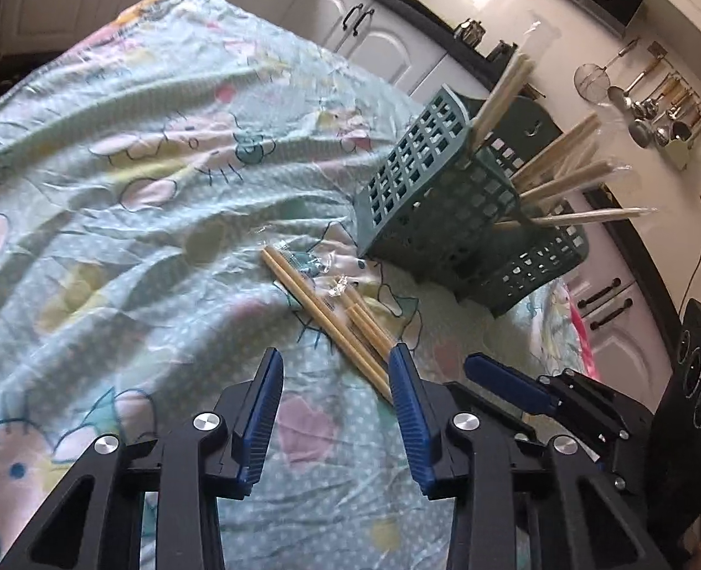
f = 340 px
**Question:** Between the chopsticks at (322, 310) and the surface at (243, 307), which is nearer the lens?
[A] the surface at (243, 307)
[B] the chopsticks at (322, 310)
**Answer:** A

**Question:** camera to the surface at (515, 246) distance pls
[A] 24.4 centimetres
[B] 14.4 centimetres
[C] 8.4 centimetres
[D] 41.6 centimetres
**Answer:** A

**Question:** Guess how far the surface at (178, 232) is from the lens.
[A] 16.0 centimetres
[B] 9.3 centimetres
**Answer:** A

